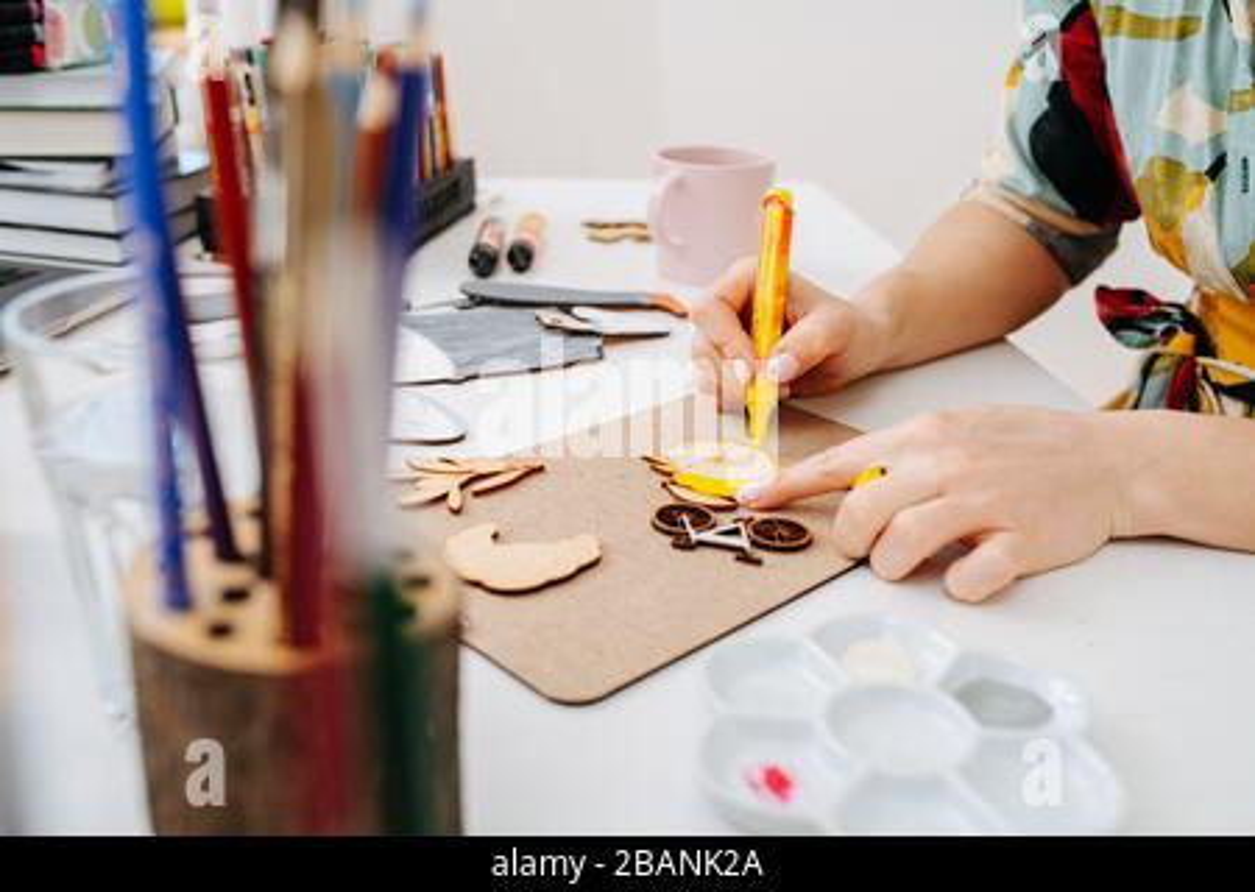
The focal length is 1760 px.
viewer distance to the white plastic palette ... 68.2cm
the colored pencil located at (442,115) z-depth ... 131.1cm
distance from camera to the yellow marker pen ... 96.3cm
farther of the pink ceramic mug and the pencil holder located at (285,709) ... The pink ceramic mug
far object the surface at (210,427) vs the surface at (868,321) ... The surface at (868,321)
greater camera distance (the surface at (1002,316), the surface at (868,595)) ... The surface at (1002,316)
the white plastic palette located at (896,740) distance from the pink ceramic mug located at (706,210) ... 55.6cm
Euclidean the colored pencil located at (442,115)–the pencil holder located at (285,709) ... 81.7cm
